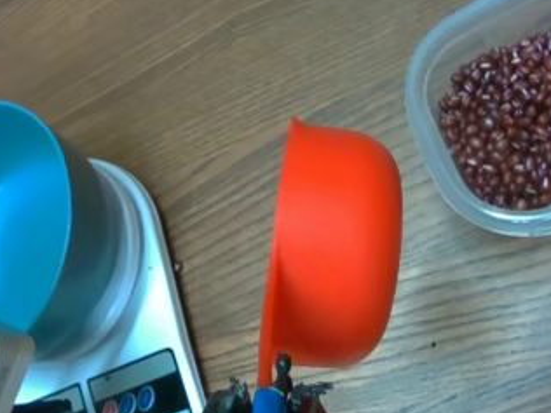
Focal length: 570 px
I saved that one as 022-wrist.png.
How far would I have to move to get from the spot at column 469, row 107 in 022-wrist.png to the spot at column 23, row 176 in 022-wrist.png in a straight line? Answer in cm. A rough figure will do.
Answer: approx. 30 cm
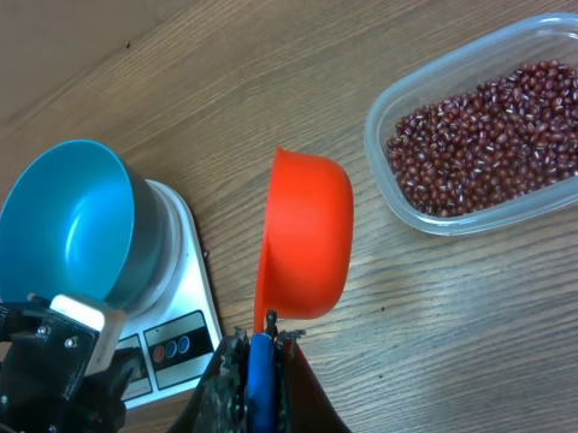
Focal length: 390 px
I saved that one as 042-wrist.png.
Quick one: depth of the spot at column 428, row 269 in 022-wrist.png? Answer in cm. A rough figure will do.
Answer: approx. 32 cm
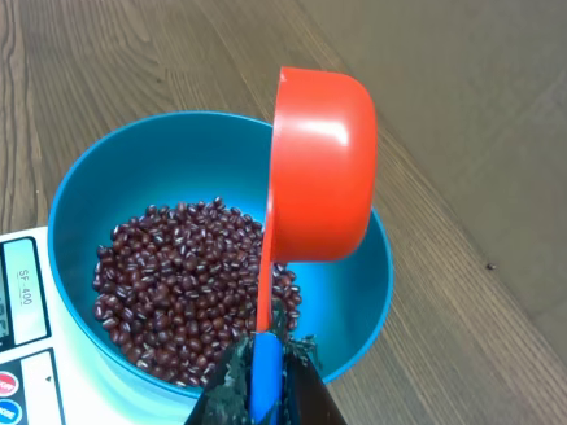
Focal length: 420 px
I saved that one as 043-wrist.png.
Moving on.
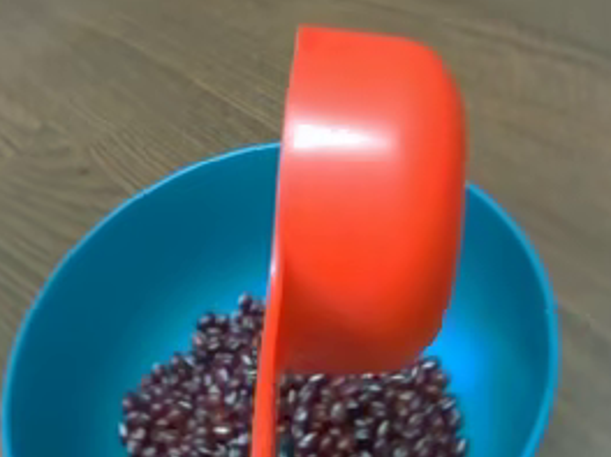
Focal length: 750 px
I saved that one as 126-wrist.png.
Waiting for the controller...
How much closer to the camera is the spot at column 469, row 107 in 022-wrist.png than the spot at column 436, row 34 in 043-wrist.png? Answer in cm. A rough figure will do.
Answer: 14 cm
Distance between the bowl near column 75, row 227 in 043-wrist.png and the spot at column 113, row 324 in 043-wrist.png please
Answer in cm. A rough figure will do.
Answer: approx. 5 cm
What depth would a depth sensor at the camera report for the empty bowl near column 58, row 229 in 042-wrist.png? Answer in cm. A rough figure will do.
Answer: approx. 39 cm
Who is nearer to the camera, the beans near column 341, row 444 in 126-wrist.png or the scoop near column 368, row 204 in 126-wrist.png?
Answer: the scoop
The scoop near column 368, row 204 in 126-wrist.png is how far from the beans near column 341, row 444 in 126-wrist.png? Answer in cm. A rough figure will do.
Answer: approx. 16 cm
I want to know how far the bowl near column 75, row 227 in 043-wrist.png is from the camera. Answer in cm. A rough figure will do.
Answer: approx. 20 cm
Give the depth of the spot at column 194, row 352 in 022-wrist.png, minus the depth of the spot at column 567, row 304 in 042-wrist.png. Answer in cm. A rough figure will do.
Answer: 9 cm
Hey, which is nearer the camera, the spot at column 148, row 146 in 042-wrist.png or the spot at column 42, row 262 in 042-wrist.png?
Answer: the spot at column 42, row 262 in 042-wrist.png
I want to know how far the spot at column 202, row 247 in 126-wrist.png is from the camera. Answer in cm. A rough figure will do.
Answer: approx. 30 cm
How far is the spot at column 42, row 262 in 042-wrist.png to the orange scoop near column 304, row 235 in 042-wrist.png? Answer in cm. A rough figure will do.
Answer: approx. 37 cm
